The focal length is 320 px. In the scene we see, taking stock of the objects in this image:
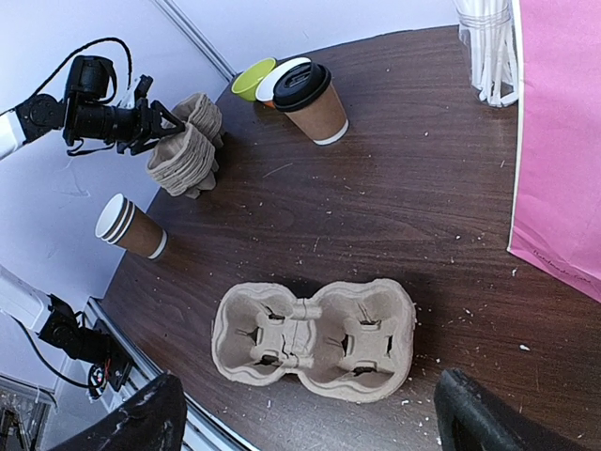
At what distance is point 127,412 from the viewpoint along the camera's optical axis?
0.064m

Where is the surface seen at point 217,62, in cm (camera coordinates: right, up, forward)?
(-25.3, 46.6, 82.2)

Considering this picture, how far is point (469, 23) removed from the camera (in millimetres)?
262

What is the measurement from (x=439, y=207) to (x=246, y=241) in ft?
0.853

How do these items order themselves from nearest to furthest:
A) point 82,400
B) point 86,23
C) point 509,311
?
point 509,311
point 82,400
point 86,23

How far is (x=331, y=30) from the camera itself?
608 millimetres

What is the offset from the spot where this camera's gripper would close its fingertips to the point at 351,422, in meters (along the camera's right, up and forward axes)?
(0.041, -0.126, 0.157)

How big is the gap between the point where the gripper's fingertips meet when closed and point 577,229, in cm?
18.3

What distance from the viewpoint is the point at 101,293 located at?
66.8 centimetres

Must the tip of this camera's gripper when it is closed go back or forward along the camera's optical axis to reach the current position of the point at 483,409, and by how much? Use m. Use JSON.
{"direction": "back", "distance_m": 0.029}

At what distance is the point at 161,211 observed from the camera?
0.634m

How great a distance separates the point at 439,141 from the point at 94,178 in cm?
71.1

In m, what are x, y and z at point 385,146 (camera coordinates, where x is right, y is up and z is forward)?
(0.105, 0.100, 0.399)

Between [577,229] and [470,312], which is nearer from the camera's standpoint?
[577,229]

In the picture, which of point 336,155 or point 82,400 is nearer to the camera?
point 336,155

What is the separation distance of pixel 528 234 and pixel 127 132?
541mm

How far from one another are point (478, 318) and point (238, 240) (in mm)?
330

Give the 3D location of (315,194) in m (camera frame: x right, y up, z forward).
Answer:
(0.015, 0.037, 0.417)

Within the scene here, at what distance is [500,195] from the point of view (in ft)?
0.927

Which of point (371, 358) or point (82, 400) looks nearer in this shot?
point (371, 358)

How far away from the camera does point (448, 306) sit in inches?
10.29

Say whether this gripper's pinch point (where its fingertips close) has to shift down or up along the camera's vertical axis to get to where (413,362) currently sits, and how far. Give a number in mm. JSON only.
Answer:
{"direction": "down", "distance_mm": 68}

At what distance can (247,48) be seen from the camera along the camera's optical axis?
2.477 feet

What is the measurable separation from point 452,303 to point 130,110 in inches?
20.81

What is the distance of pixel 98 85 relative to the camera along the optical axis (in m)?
0.379

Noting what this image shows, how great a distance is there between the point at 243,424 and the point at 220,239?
27.2cm

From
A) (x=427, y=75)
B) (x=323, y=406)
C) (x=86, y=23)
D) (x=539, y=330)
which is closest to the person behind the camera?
(x=539, y=330)
